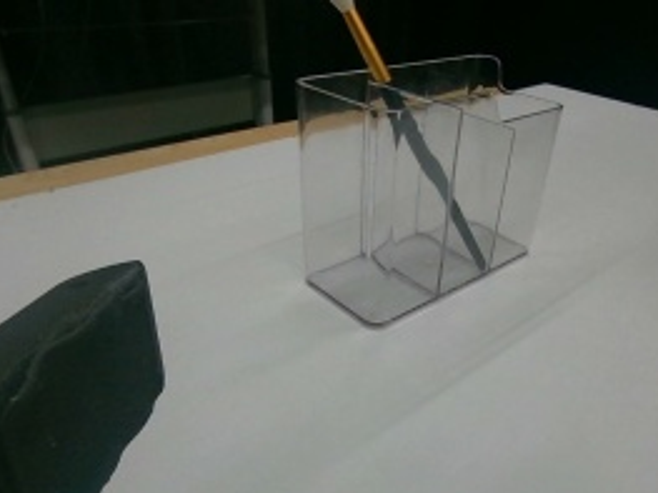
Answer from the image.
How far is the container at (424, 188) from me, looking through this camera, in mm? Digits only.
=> 246
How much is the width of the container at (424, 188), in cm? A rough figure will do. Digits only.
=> 13
